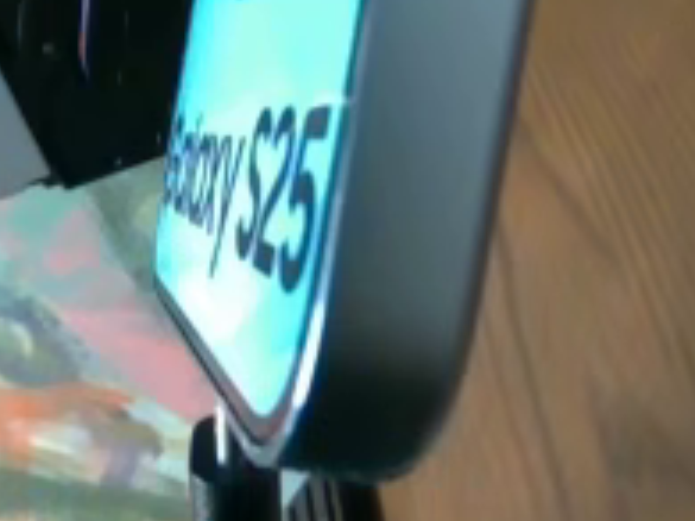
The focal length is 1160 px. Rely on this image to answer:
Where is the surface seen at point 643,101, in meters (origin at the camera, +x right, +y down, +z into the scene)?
(0.121, -0.067, 0.499)

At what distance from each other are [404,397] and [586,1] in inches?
21.20

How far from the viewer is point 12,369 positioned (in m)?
1.073

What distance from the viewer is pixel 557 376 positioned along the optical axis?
0.503 meters

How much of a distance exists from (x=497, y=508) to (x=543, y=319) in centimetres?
8.4

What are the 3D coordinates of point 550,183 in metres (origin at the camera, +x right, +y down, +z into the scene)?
(0.091, -0.036, 0.546)

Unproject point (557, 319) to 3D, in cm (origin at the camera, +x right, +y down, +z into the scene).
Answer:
(8.8, 2.5, 51.3)

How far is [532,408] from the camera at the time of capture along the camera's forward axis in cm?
51.3

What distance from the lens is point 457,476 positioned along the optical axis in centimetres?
55.3

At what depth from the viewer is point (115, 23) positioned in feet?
0.779

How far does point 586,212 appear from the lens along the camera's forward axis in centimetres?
51.5

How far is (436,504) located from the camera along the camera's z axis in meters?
0.563

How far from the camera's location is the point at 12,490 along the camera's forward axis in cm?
116.2

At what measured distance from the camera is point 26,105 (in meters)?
0.250

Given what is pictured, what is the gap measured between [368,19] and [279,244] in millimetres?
14
